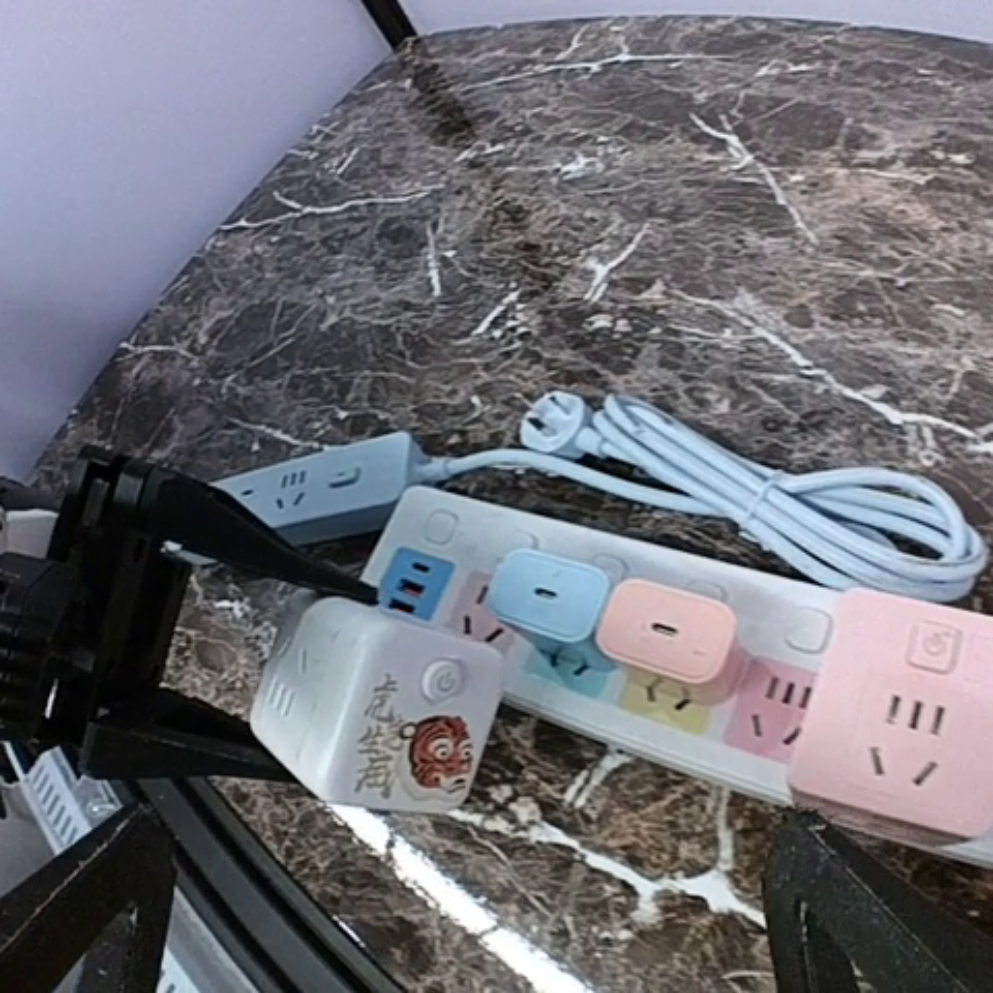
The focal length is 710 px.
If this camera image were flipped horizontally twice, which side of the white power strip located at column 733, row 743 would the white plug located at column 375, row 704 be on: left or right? left
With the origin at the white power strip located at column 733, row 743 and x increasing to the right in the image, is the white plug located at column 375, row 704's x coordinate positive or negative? negative
